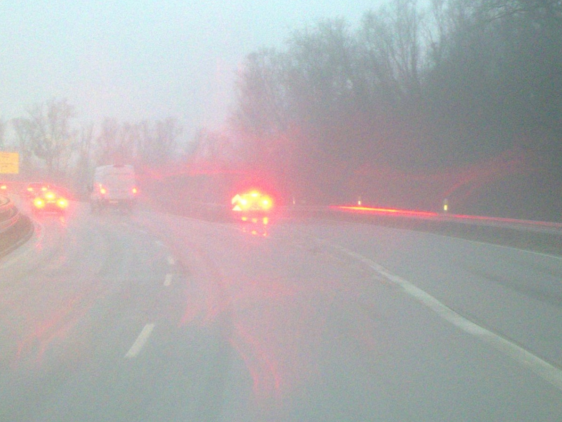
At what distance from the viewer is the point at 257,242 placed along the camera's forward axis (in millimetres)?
74180

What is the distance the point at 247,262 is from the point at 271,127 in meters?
6.27

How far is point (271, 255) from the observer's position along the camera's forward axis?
74.1 m

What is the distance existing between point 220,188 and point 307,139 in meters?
4.59

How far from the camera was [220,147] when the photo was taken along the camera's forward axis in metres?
74.0

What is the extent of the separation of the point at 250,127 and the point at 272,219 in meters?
4.32

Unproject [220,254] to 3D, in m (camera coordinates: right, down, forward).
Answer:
(-2.78, 2.00, 74.02)

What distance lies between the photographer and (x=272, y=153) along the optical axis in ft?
243

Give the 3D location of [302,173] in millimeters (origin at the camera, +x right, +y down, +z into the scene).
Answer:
(988, -1714, 74171)

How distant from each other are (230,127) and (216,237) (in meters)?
5.06

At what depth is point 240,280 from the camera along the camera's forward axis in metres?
74.0

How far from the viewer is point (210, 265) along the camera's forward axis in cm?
7400

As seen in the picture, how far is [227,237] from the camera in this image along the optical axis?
74.2 meters

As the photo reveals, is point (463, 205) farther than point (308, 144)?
No

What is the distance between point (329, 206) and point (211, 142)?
613cm

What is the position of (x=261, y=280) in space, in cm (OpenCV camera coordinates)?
(-89, 317, 7408)

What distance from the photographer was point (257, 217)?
7415cm

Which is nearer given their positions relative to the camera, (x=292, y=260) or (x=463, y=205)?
(x=463, y=205)

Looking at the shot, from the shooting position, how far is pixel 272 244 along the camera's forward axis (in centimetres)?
7438

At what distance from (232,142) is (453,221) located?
52.1ft
